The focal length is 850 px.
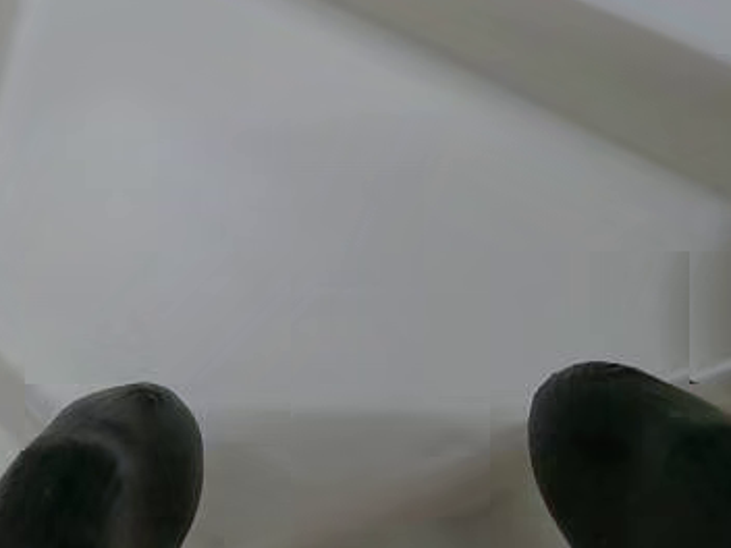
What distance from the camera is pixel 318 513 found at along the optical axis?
11.4cm

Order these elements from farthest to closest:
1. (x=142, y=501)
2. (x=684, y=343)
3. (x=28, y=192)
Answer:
(x=28, y=192) > (x=684, y=343) > (x=142, y=501)

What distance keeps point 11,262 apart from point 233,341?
4.9 cm

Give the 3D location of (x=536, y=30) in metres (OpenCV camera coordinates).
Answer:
(0.027, -0.039, 0.140)

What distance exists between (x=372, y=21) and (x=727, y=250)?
0.072 m

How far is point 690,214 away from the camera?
127 millimetres

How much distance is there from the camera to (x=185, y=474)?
3.66 inches

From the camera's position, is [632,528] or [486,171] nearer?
[632,528]

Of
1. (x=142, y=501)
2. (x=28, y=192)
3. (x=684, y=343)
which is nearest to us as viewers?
(x=142, y=501)

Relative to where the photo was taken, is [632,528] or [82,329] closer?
[632,528]

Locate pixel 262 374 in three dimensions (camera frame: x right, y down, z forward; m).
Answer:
(-0.016, 0.015, 0.128)

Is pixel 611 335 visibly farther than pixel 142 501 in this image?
Yes

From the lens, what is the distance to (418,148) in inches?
5.62

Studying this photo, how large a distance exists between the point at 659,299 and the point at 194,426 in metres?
0.068

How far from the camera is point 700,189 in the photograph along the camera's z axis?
12.7 cm

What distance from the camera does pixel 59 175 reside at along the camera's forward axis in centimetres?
15.6

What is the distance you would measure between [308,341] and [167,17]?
0.078 metres

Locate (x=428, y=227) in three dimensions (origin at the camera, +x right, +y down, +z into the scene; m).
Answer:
(0.010, -0.007, 0.136)

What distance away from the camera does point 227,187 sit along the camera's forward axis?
147 millimetres

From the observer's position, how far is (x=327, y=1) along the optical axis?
159 mm

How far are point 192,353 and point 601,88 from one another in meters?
0.076

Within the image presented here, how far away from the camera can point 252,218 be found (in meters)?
0.143

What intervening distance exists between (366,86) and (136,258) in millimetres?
50
